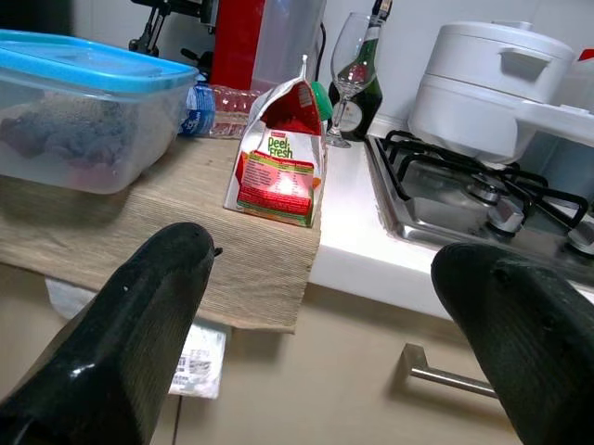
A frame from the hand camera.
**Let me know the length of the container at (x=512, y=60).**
close to 0.174m

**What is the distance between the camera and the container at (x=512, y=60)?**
I'd say 0.481m.

